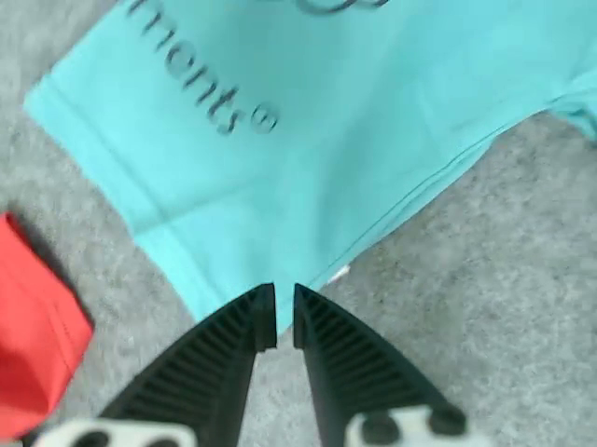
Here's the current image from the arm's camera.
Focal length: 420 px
The camera is separated from point column 72, row 182 by 210 mm.
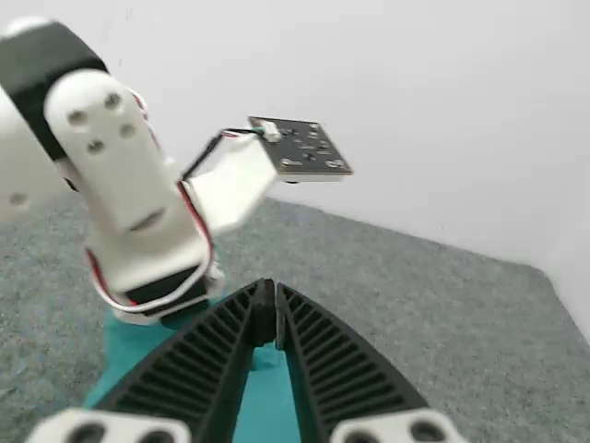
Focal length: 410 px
The camera is separated from point column 283, row 167 by 174 mm.
